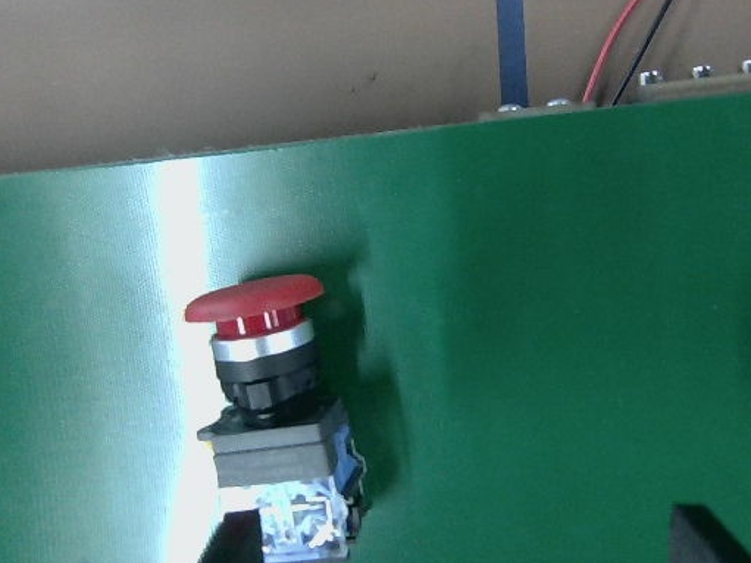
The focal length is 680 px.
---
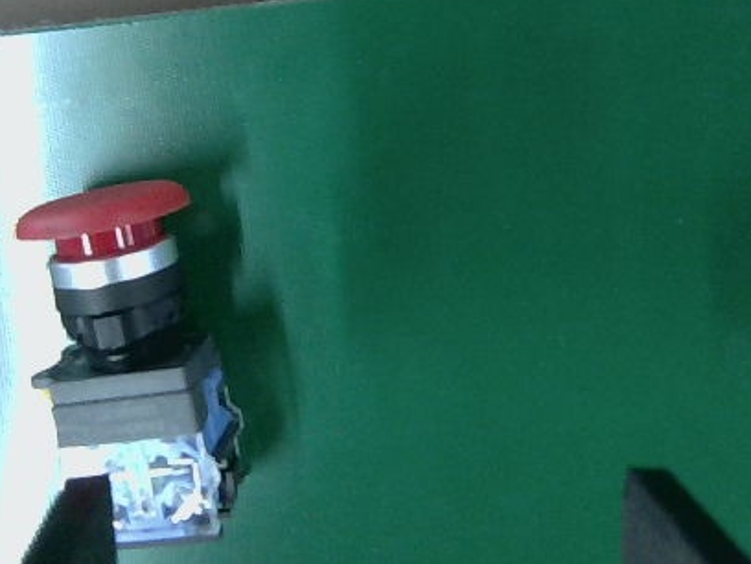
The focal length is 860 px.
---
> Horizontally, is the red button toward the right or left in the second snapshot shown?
Left.
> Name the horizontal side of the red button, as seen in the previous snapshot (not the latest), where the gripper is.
Right.
